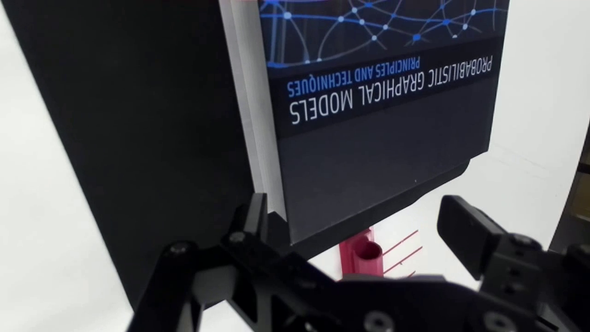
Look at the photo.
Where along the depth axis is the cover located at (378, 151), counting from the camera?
7.9 in
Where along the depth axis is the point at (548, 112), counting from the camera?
18.0 in
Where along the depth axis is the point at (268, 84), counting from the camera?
5.8 in
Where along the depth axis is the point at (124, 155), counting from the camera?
6.7 in
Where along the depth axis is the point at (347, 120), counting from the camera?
7.0 in
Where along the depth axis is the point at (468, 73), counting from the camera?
8.9 in
